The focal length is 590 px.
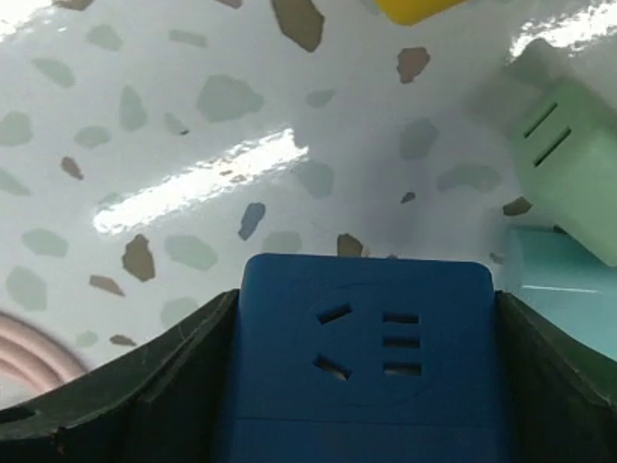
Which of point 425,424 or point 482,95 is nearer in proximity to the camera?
point 425,424

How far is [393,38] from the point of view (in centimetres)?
16.1

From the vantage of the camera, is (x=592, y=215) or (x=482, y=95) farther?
(x=482, y=95)

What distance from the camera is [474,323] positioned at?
0.120 metres

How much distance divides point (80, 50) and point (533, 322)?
145 mm

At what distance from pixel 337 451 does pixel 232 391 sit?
0.077 feet

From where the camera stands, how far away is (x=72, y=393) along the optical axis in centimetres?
8.9

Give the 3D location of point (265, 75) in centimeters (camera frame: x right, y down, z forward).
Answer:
(-1.2, -4.5, 17.4)

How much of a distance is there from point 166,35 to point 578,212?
0.398ft

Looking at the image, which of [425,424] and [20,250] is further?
[20,250]

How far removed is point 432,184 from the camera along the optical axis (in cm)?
18.4

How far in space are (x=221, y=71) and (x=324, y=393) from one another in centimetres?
10.3

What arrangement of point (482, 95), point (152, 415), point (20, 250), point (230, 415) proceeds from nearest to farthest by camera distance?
point (152, 415)
point (230, 415)
point (482, 95)
point (20, 250)

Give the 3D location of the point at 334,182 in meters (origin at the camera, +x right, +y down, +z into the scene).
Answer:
(0.009, -0.016, 0.189)

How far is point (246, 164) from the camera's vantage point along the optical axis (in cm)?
19.0

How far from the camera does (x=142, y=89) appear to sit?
182 millimetres

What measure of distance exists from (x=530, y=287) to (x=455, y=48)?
0.072 meters

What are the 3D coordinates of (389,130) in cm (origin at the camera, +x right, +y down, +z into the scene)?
(2.4, -3.0, 17.7)

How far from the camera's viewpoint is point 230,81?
0.176 metres

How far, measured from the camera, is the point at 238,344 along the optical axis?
0.120m

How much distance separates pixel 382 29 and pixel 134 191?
0.320 feet

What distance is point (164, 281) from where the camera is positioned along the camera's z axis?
0.222 m

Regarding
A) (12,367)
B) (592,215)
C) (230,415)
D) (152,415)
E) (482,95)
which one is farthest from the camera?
(12,367)
